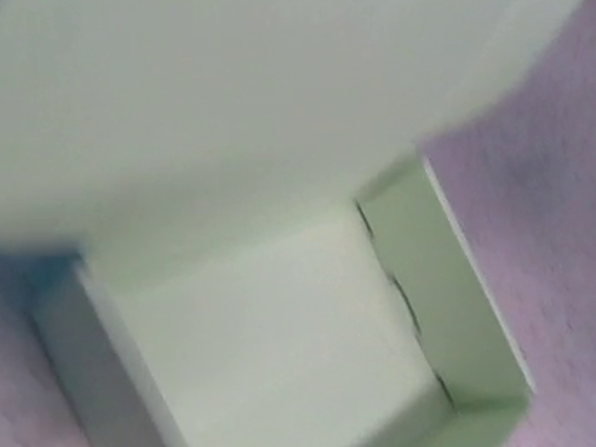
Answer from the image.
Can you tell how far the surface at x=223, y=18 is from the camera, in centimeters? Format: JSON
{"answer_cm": 13}
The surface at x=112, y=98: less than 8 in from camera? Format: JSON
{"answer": true}
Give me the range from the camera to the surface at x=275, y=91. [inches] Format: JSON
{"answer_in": 7}
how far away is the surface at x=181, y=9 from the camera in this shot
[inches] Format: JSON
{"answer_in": 5}
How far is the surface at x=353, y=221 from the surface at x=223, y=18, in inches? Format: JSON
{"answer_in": 7}
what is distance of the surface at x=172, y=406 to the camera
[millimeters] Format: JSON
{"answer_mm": 209}
